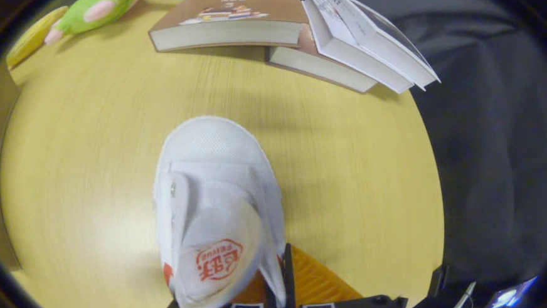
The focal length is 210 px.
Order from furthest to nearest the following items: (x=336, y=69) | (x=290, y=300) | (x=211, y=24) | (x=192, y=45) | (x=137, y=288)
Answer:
(x=336, y=69) > (x=192, y=45) > (x=211, y=24) > (x=137, y=288) > (x=290, y=300)

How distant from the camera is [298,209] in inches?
7.63

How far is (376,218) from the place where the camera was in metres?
0.23

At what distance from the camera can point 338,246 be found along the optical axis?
19.5 cm

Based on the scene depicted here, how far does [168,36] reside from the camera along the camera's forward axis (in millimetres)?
169

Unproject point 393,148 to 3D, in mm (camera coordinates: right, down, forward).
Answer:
(190, -14, 288)

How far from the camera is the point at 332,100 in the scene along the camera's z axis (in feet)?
0.88

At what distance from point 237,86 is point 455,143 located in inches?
26.43

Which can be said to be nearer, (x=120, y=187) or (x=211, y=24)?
(x=120, y=187)

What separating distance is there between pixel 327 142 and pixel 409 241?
0.734 feet

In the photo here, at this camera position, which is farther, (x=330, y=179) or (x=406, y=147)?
(x=406, y=147)

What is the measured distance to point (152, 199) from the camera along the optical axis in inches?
5.80

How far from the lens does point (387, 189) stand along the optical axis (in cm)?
25.1

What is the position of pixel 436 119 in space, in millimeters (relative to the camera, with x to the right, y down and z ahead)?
(590, -163, 569)

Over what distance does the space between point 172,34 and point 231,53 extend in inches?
3.30

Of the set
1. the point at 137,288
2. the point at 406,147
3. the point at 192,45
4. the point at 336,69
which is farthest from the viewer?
the point at 406,147

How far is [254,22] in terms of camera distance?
17.3cm

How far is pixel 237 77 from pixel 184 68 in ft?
0.21

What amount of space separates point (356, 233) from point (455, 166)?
0.52 m

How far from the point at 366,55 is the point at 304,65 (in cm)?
9.0

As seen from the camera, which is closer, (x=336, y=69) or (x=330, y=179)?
(x=330, y=179)

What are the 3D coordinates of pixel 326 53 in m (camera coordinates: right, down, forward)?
(0.067, -0.154, 0.235)

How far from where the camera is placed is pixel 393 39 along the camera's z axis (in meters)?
0.21
